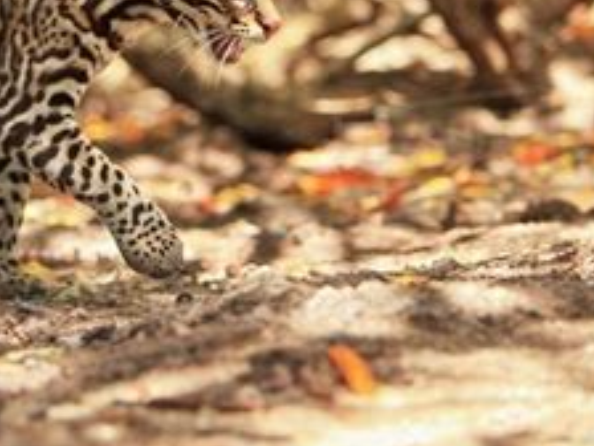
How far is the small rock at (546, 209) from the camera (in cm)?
903.1
